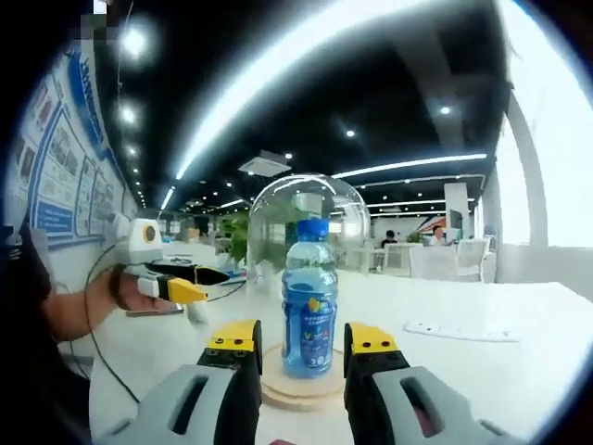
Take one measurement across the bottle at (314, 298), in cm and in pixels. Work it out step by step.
Real size ≈ 6.2 cm
Edge pixels: (283, 298), (336, 298)
Apparent size = 336 − 283 = 53 px
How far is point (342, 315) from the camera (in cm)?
48.2
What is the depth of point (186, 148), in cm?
327.3
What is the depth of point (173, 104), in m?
2.049
